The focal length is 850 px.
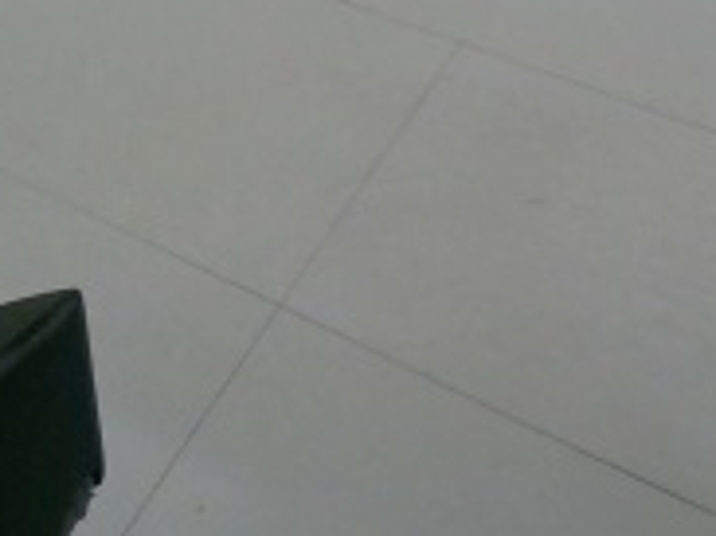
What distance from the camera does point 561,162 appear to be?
0.215m

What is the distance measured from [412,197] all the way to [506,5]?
2.78 inches

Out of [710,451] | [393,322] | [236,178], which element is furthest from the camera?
[236,178]

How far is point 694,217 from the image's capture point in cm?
20.2

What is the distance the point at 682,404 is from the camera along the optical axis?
18.0cm

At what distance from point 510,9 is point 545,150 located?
0.051 metres

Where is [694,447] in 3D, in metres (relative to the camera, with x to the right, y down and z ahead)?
(0.072, 0.038, 0.175)

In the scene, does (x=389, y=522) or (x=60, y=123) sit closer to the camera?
(x=389, y=522)

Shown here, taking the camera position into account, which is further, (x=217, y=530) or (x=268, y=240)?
(x=268, y=240)

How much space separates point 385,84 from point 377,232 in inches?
1.88

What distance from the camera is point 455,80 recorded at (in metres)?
0.232

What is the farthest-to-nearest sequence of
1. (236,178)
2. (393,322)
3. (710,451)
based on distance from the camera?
(236,178)
(393,322)
(710,451)

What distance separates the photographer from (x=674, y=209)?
0.667ft

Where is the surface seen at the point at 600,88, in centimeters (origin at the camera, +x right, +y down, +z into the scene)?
(6.6, -4.9, 22.4)

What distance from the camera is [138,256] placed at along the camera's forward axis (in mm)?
218

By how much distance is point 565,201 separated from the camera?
0.686 ft

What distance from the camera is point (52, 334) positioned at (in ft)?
0.288

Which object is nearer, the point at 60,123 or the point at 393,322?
the point at 393,322

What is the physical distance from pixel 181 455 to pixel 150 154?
0.279ft

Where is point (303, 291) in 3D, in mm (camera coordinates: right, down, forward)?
(-12, 6, 207)

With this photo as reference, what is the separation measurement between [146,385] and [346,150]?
0.078 metres

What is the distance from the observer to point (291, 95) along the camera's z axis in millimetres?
237

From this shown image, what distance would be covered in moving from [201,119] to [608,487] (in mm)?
143
